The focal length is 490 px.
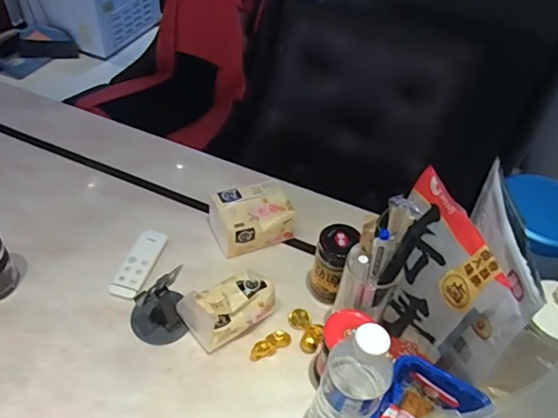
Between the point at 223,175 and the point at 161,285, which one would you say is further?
the point at 223,175

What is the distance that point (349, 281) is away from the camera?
0.639 meters

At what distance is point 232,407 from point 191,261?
24.7cm

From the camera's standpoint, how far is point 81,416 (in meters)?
0.613

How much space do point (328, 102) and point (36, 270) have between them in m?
0.770

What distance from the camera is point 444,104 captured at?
3.590ft

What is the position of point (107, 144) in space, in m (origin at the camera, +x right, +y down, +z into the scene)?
(-0.354, -0.134, 0.994)

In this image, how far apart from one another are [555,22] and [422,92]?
576mm

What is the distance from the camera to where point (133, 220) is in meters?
0.853

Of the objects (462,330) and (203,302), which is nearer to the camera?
(462,330)

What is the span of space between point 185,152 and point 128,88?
0.909m

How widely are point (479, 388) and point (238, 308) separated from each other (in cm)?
32.3

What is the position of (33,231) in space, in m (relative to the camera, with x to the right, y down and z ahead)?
(-0.411, 0.038, 0.800)

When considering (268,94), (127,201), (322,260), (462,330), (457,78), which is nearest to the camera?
(462,330)

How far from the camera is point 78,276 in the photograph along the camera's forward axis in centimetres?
75.7

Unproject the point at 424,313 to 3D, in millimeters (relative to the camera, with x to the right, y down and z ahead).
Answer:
(183, 132, 629)

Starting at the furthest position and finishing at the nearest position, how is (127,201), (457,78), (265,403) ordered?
1. (457,78)
2. (127,201)
3. (265,403)

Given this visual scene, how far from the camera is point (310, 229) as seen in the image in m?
0.913

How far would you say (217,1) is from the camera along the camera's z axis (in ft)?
6.262

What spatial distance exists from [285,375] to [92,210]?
44.8 cm

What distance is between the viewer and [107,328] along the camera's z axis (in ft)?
2.295

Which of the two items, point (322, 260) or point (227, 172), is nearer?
point (322, 260)

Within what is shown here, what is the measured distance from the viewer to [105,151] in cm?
98.8
